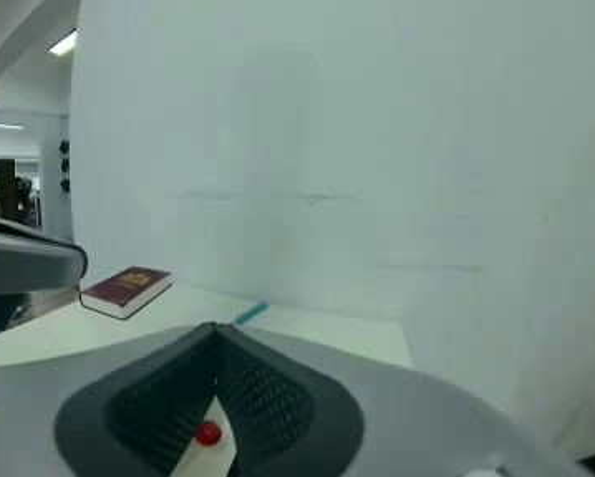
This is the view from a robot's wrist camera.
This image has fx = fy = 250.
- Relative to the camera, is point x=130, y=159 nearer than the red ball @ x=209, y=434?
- nope
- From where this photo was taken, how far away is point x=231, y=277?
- 0.669 m
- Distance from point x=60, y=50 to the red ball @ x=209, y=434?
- 4.198 m
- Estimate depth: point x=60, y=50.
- 1.735 m
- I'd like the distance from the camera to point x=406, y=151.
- 0.536 m
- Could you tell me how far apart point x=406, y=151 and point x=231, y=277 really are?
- 0.528 m
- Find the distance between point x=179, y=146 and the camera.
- 0.612 m
